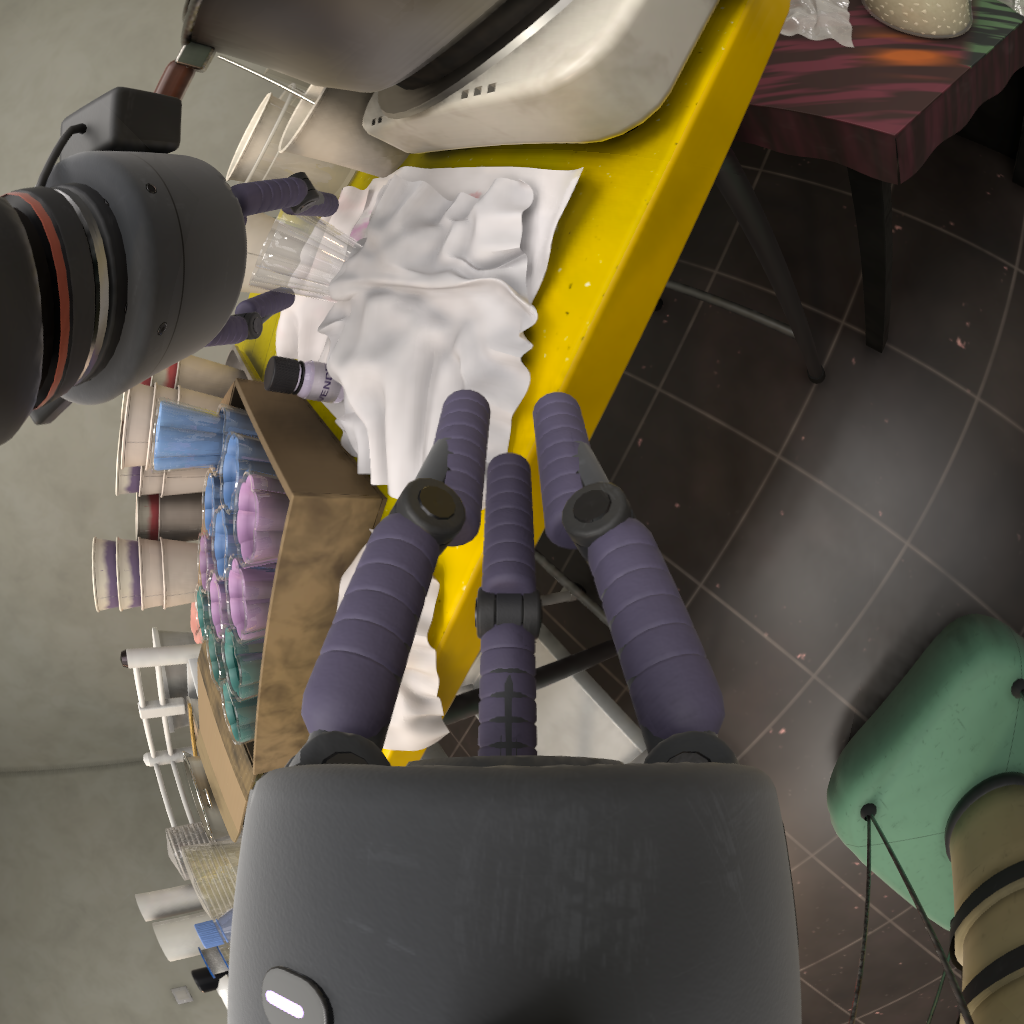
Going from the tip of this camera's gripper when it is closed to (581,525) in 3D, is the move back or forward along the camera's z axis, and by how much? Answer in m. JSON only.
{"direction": "back", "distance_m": 0.041}

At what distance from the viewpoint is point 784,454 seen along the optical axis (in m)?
0.763

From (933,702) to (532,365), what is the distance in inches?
28.64

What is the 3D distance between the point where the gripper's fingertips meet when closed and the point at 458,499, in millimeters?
40

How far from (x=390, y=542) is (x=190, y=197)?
0.123m

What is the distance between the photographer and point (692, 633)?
6.8 centimetres

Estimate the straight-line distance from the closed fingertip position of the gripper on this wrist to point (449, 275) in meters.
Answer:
0.095

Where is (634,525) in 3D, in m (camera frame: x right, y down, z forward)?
(0.023, 0.003, 0.085)

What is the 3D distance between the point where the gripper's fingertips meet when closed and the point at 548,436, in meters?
0.018

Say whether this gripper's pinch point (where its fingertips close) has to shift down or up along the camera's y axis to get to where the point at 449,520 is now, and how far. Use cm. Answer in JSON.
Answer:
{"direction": "down", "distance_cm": 1.8}

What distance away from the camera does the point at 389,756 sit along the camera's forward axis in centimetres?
23.7

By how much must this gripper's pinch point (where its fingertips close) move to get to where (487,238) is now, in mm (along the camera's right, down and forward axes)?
(-10, -94, 35)

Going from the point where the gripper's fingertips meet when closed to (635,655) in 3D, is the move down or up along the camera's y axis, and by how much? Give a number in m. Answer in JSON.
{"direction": "down", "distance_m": 0.039}

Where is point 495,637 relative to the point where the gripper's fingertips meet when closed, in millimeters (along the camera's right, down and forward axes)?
(-4, 47, -19)

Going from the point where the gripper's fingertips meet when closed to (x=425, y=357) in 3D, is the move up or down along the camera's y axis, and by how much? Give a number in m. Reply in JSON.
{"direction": "up", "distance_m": 0.051}

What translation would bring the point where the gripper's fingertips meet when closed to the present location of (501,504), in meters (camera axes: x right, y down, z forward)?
(-0.003, 0.014, -0.002)

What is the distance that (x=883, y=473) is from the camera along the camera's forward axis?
2.073 feet

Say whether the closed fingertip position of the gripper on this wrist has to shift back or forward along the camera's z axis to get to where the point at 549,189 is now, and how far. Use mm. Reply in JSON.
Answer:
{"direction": "forward", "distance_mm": 29}

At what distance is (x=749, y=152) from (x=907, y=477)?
0.802m

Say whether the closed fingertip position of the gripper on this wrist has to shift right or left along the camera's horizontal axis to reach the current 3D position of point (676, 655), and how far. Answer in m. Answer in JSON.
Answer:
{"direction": "right", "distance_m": 0.025}
